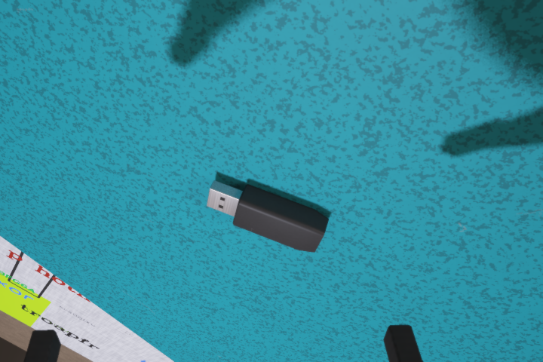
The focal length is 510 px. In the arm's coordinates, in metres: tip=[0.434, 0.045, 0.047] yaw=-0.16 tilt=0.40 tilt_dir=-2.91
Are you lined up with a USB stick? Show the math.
USB stick: pixel (270, 216)
Going straight down, the gripper lands at: (296, 143)
Offset right in the picture ~ -0.003 m
Offset up in the picture ~ -0.030 m
Picture right, in the arm's axes = (cos(yaw), sin(yaw)) = (cos(-0.16), sin(-0.16)) = (0.987, -0.159)
Picture up, in the arm's axes = (-sin(yaw), cos(yaw)) = (0.159, 0.987)
Move = offset right * picture right + offset up * picture up = -0.003 * (0.987, -0.159) + (-0.030) * (0.159, 0.987) = (-0.008, -0.029) m
New position = tip + move = (0.434, 0.045) + (-0.008, -0.029) = (0.426, 0.016) m
Distance to move = sqrt((-0.008)**2 + (-0.029)**2) = 0.030 m
Lined up (within 0.02 m)? 0.030 >= 0.02, so no
